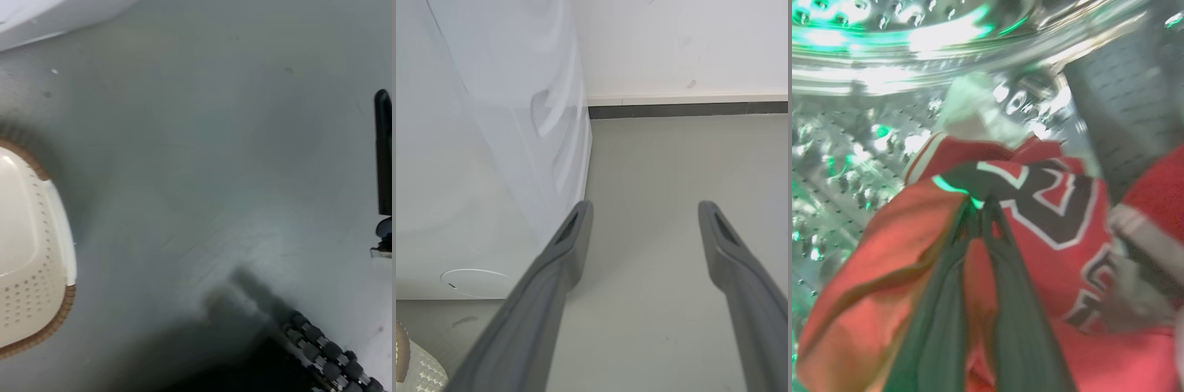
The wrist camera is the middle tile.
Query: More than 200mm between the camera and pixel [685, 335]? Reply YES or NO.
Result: YES
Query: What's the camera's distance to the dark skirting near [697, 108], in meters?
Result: 0.812m
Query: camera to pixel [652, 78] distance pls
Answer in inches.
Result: 30.3in
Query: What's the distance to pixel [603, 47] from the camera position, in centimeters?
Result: 73.6cm
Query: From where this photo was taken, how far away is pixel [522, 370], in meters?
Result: 0.061m
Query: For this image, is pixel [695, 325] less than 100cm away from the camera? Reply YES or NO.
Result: YES
